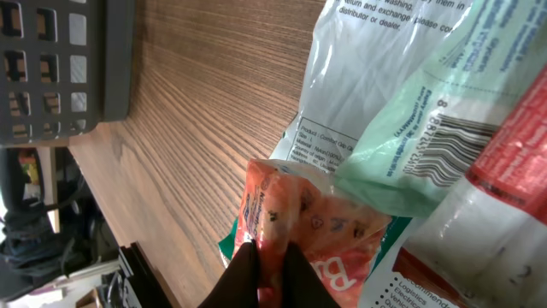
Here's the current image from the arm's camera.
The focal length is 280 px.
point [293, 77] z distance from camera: 0.15 m
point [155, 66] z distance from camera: 0.26 m
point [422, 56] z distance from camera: 0.09 m
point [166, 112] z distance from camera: 0.26 m
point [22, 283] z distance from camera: 1.91 m
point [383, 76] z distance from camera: 0.10 m
